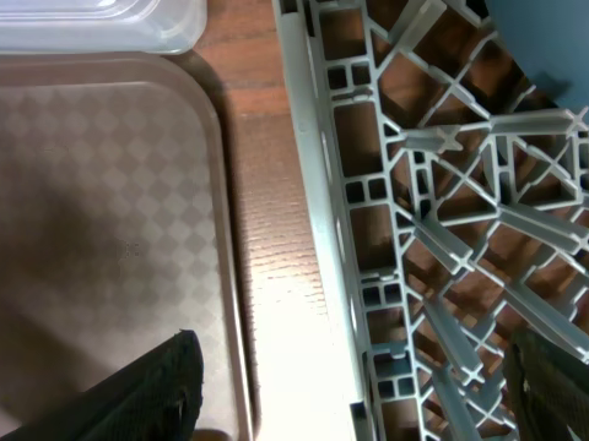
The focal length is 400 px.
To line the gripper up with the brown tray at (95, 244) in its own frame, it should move 6.4 in left and 1.9 in down.
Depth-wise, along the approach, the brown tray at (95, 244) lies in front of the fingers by 6.0 in.
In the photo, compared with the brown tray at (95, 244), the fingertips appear lower.
